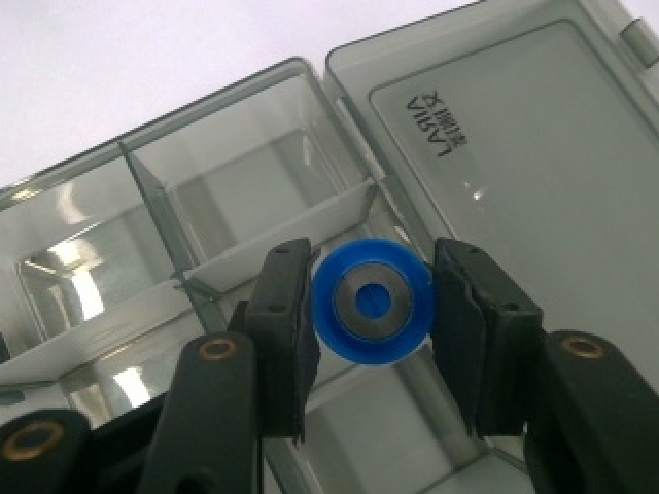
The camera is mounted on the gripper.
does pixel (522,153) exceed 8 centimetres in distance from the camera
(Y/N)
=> Y
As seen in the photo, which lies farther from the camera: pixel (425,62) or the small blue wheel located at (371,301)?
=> Pixel (425,62)
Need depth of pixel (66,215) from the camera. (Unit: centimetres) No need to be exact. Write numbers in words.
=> Sixteen centimetres
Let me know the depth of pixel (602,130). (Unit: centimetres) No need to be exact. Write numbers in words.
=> Eighteen centimetres
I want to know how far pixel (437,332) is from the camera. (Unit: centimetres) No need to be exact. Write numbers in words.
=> Nine centimetres
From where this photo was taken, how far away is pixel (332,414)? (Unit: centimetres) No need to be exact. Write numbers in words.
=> Sixteen centimetres
